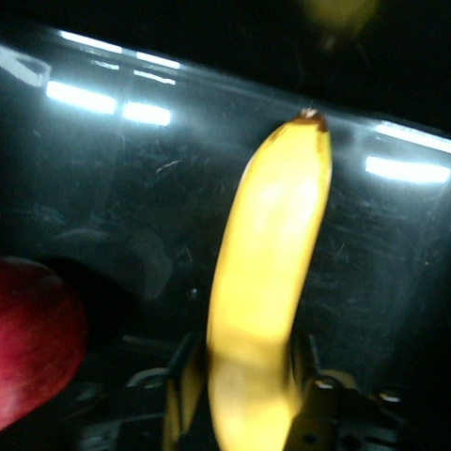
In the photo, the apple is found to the left of the gripper.
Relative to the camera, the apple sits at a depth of one hundred thirty-six millimetres.
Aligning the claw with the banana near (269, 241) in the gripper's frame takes ten millimetres to the right and sixty-one millimetres up.
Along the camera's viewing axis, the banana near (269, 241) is one hundred thirty millimetres out.
